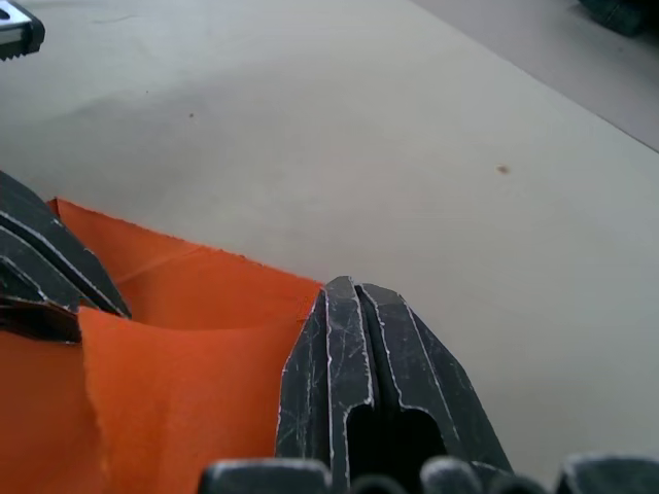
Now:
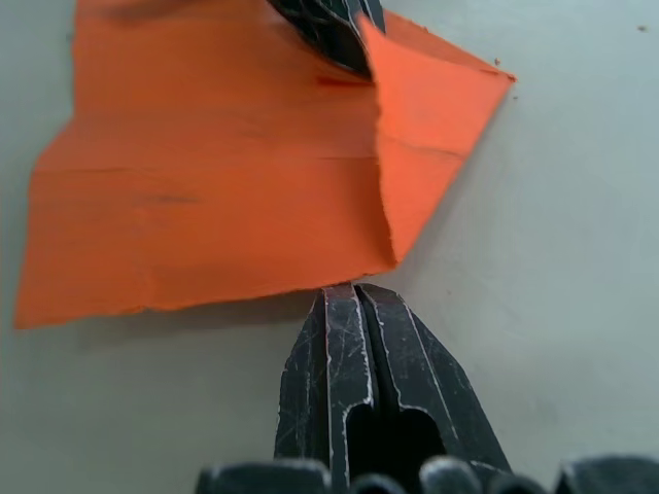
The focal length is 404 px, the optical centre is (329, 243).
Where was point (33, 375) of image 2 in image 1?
out of view
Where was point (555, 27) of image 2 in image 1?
[411, 181]
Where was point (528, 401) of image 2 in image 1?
out of view
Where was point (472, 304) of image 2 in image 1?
out of view
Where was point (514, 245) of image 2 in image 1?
out of view
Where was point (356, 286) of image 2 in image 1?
on the gripper
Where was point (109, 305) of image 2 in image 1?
out of view
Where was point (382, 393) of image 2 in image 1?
on the gripper
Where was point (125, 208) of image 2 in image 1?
out of view
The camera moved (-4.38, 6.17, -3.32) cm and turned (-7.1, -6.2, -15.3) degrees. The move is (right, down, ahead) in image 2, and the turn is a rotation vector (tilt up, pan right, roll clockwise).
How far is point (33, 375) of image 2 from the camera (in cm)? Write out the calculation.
Match in image 1: out of view, so can't triangulate
Depth ≈ 9.2 cm
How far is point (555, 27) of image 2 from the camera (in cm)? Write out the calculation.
Match in image 1: (411, 181)
Lens distortion: small
Corrected for the turn = (411, 181) rotated by (7.1, 6.2, 15.3) degrees = (481, 158)
Shift in y = 158 - 27 = 131 px
Pixels from centre = 158 - 243 = -85 px
Depth = (focal length × move down - pixels from centre × move ahead) / shift = (404 × 6.17 - (-85) × (-3.32)) / 131 = (2492.68 - 282.2) / 131 = 2210.48 / 131 = 16.9 cm
